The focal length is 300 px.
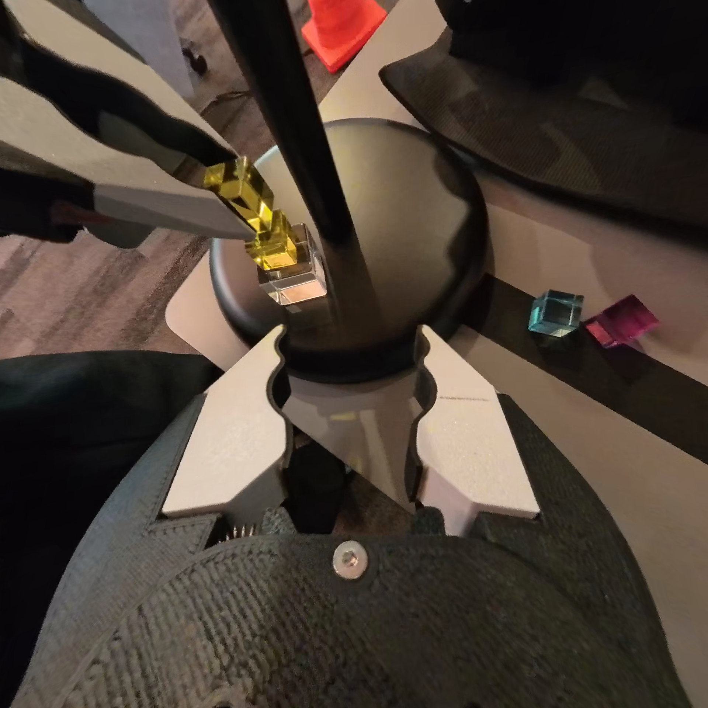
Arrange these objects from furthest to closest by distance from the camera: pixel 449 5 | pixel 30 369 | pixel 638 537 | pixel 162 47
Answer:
pixel 162 47 > pixel 30 369 > pixel 449 5 > pixel 638 537

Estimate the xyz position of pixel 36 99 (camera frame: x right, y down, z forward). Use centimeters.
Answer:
(-10.9, -8.8, 10.2)

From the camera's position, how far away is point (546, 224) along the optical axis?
0.248 m

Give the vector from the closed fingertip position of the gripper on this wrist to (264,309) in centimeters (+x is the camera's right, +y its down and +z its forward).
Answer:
(-7.1, -2.2, 8.4)

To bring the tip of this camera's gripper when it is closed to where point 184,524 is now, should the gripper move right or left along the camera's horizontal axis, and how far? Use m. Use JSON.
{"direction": "left", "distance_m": 0.033}

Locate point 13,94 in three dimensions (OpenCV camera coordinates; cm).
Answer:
(-11.3, -8.6, 9.8)

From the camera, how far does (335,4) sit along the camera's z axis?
111.0cm

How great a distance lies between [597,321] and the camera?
8.38 inches

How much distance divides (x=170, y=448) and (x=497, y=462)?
0.080m

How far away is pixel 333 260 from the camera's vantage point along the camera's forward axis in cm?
23.5

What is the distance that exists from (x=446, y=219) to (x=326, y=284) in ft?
0.345

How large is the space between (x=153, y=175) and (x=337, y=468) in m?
0.765

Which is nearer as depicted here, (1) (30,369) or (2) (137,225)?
(2) (137,225)

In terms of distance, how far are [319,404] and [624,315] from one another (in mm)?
229

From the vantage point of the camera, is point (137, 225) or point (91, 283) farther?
point (91, 283)

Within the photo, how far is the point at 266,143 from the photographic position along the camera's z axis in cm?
123.7

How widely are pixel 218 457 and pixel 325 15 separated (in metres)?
1.708

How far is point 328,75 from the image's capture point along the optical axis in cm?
126.8

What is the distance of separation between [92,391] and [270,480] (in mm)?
283

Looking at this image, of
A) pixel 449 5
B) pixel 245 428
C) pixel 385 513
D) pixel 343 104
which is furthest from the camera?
pixel 385 513

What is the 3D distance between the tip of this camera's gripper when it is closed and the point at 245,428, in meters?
0.086

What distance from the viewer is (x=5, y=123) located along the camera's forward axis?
95mm

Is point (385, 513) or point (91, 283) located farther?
point (91, 283)

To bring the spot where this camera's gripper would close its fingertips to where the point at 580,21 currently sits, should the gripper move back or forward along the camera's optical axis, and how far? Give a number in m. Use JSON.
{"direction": "forward", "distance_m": 0.075}

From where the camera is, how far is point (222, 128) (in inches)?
51.07

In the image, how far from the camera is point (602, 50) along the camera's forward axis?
0.775ft

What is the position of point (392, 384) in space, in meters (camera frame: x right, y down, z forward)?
(0.031, 0.025, 0.240)
